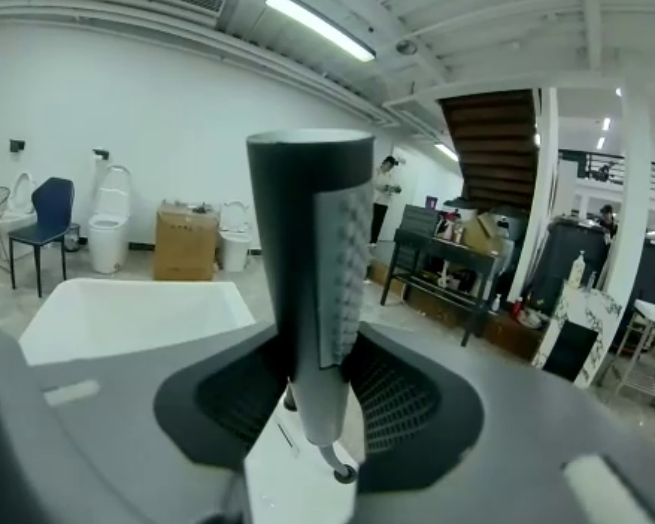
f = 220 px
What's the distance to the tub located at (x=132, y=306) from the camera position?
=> 0.76 meters.
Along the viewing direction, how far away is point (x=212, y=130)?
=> 2.30 meters.
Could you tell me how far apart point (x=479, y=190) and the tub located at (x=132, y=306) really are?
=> 4.75 meters.
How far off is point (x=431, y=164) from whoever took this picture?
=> 4.99 meters.
